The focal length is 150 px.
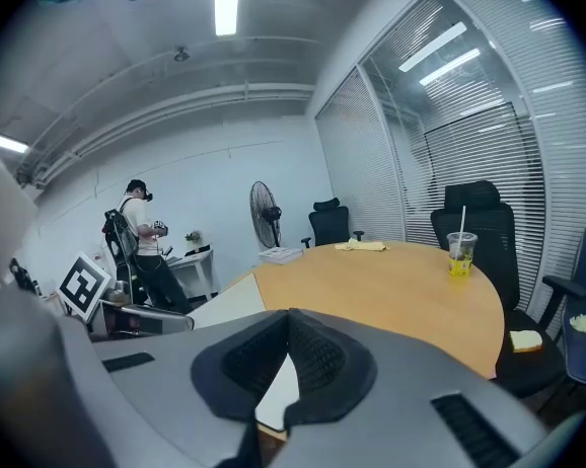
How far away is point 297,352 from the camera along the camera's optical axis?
7.8cm

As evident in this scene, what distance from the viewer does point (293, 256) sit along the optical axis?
2.801 ft

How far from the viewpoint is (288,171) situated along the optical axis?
2.18 m

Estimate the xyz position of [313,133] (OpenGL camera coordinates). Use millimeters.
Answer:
(330, 1580, -2119)

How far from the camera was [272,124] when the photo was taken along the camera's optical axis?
2.09 m

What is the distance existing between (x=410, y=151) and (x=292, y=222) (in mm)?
1666

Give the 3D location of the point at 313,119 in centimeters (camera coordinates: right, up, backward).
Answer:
(32.4, 176.8, -200.2)

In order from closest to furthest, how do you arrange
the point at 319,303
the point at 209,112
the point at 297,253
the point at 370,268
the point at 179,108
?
the point at 319,303 < the point at 370,268 < the point at 297,253 < the point at 179,108 < the point at 209,112

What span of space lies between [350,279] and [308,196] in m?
1.89

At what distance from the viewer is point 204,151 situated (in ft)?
6.11

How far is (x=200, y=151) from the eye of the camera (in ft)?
6.06

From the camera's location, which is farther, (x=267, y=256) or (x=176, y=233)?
(x=176, y=233)

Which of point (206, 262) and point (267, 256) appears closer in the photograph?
point (267, 256)

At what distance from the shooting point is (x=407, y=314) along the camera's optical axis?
0.905 feet

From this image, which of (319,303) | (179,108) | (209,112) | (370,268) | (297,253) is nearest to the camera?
(319,303)

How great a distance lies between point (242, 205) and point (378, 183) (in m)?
1.71

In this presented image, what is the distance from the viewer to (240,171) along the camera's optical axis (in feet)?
6.66

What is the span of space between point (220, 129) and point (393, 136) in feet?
7.43

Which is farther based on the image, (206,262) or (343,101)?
(206,262)

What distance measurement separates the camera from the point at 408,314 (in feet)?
0.90

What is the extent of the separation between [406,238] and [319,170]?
5.231ft

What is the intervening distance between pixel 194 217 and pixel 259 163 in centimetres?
120.8

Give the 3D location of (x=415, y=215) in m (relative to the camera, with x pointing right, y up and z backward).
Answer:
(1.020, 0.153, -1.074)
